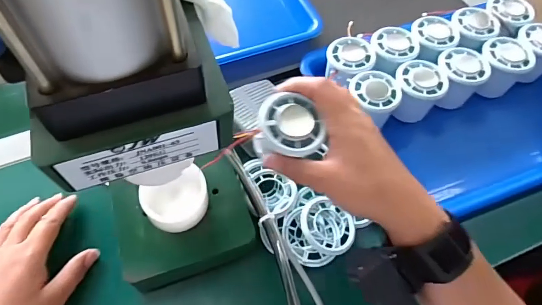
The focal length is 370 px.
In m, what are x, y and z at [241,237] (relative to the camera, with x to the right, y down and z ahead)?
(-0.029, 0.079, 0.353)

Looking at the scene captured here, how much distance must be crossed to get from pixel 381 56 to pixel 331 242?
0.231 meters

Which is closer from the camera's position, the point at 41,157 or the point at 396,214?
the point at 41,157

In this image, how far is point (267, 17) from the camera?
2.189 feet

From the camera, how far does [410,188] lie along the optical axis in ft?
0.974

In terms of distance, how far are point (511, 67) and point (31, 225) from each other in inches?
22.01

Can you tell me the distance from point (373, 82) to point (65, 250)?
37.3 cm

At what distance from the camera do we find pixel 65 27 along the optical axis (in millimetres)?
123

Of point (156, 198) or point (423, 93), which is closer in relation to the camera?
point (156, 198)

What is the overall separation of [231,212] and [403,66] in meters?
0.269

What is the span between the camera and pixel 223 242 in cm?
35.1

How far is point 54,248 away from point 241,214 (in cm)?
18.3

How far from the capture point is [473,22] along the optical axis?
0.497m

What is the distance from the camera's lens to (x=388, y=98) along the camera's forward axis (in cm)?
42.8

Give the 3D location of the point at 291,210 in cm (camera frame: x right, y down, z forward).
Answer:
(1.9, 5.9, 39.4)

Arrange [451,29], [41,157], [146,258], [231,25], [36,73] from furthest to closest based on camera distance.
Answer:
[451,29] > [146,258] > [231,25] > [41,157] > [36,73]

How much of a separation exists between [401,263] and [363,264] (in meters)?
0.031

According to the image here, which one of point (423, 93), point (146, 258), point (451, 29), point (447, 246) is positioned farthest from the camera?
point (451, 29)

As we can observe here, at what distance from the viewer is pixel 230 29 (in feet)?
0.826

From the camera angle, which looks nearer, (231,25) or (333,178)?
(231,25)

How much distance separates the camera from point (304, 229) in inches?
14.98

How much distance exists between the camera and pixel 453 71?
45.3 centimetres

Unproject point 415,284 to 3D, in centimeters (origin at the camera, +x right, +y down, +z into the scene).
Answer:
(10.8, 9.9, 30.5)
